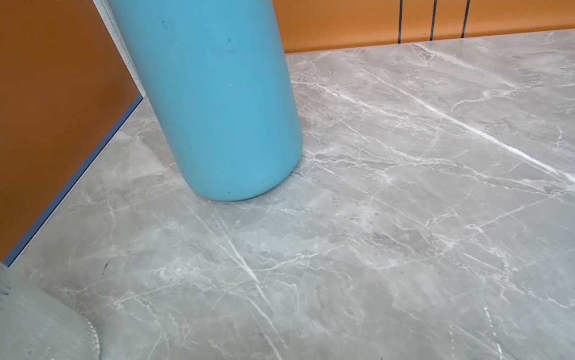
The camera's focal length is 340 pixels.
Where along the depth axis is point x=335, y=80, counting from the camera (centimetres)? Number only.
35.2

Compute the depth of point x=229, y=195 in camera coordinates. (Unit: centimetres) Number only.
24.1

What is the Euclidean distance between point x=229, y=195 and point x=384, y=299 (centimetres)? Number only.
12.2

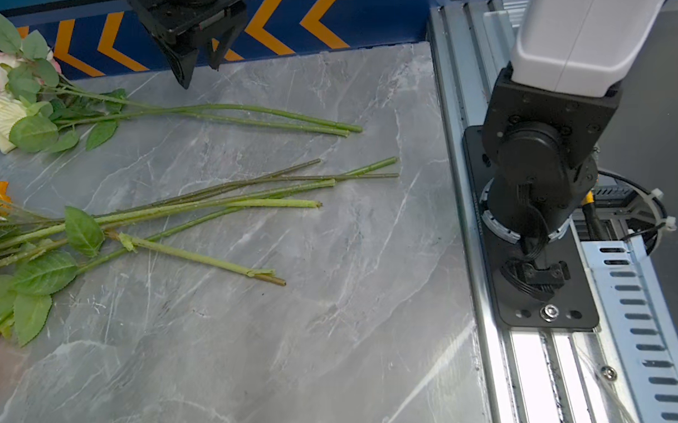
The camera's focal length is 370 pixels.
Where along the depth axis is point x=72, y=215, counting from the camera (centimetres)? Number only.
33.8

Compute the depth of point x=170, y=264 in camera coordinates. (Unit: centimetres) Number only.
35.8

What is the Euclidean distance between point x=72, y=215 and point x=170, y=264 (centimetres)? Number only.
10.4

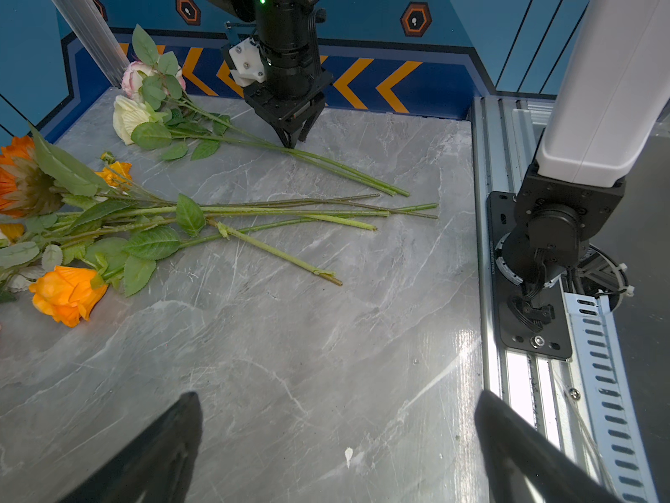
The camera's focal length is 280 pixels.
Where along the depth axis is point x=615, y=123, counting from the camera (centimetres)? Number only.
17.8

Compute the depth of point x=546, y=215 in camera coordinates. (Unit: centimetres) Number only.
22.7

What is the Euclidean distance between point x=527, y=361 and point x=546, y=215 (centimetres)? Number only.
15.0

